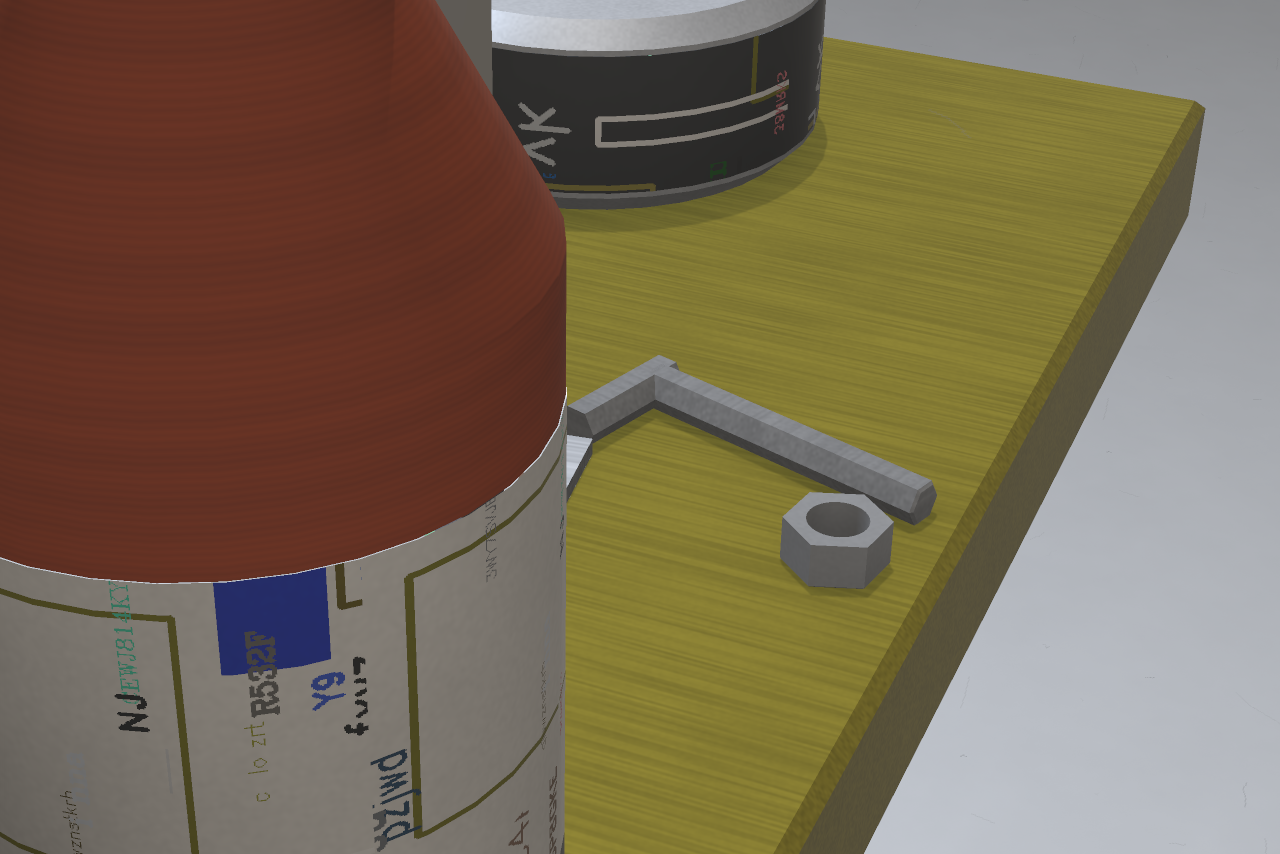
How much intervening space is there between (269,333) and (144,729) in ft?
0.107

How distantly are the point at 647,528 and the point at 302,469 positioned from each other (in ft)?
0.525

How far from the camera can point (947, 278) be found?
0.379 m

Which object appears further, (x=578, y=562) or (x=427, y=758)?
(x=578, y=562)

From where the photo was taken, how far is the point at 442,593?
166 millimetres

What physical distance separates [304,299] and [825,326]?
0.218 meters

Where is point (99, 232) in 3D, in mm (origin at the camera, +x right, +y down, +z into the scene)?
(-36, -13, 150)

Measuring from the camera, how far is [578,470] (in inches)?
12.66

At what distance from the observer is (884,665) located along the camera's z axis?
0.288m

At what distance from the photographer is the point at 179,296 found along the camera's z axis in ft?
0.492

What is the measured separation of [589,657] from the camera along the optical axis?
0.941 ft

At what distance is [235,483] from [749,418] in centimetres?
17.9

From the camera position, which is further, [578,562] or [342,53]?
[578,562]

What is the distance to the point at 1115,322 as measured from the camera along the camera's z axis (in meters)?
0.399

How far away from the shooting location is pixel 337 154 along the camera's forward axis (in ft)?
0.502

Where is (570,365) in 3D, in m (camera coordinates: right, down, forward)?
(-0.011, -0.009, 0.351)

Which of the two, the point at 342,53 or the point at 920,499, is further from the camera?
the point at 920,499

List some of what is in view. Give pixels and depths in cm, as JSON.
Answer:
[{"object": "hex key", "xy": [751, 435], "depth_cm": 32.7}]
